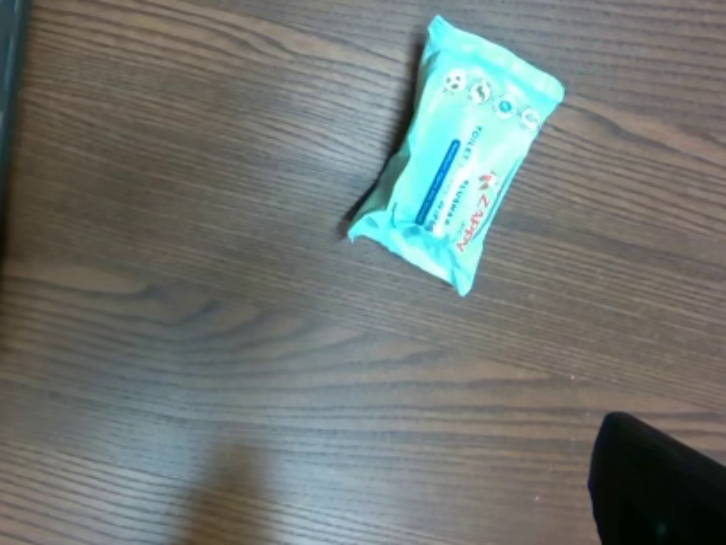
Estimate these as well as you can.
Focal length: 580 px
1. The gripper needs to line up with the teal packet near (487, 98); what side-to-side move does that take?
10.9 centimeters right.
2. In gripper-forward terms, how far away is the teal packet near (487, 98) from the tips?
Roughly 23.4 centimeters.
